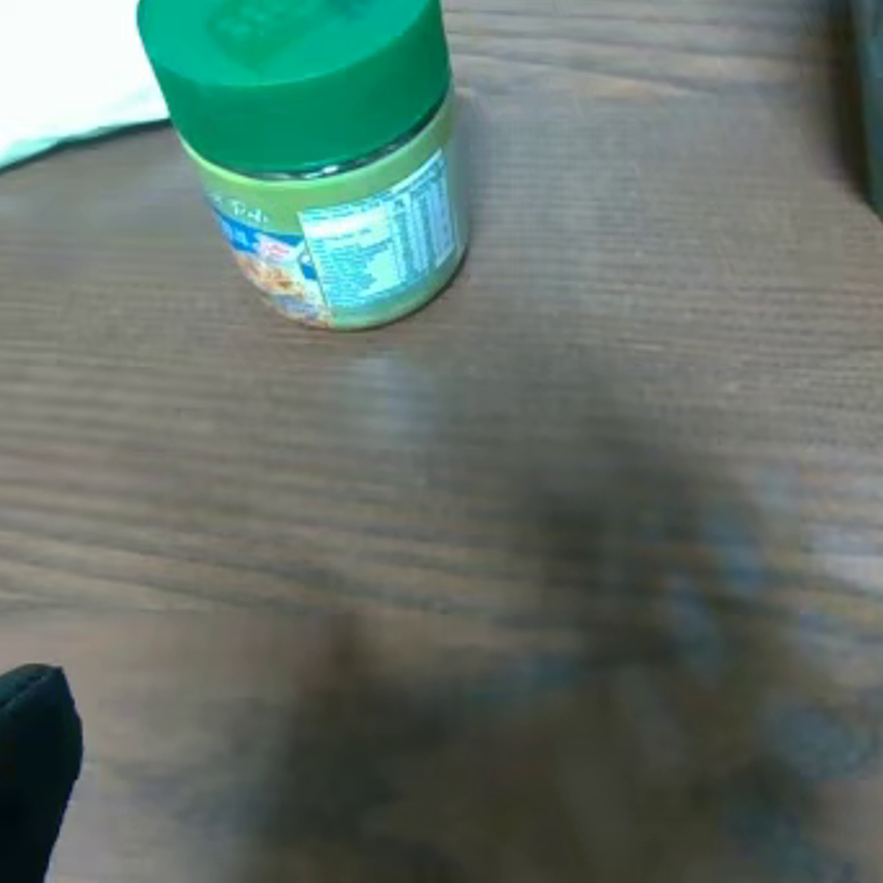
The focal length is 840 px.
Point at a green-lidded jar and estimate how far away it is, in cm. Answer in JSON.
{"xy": [295, 40], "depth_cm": 17.5}
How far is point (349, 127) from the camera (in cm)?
18.0
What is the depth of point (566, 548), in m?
0.199
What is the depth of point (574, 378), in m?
0.224
